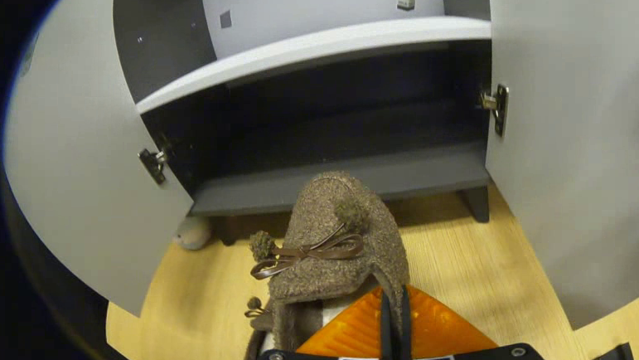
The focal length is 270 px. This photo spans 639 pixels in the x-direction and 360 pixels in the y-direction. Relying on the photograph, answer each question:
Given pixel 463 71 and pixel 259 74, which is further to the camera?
pixel 259 74

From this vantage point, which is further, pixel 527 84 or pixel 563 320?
pixel 563 320

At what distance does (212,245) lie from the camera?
1.719ft

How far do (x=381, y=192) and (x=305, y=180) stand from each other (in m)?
0.121

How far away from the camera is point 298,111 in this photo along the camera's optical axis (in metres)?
0.591

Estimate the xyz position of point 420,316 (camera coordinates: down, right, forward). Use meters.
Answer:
(0.073, 0.041, 0.101)

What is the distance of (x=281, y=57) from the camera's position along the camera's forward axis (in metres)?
0.242

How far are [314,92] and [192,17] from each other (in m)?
0.356

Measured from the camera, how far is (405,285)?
13.1 cm

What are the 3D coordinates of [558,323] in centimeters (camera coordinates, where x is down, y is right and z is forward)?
(24.2, 29.8, 19.5)

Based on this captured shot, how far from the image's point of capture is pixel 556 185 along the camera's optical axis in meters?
0.147

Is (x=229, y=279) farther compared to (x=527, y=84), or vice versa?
(x=229, y=279)

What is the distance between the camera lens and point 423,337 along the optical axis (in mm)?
84

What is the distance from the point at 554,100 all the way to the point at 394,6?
41.9cm

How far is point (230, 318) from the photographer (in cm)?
37.5

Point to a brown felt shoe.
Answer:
[340,249]

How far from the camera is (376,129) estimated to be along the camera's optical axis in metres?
0.462

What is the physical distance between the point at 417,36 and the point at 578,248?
10.17 inches
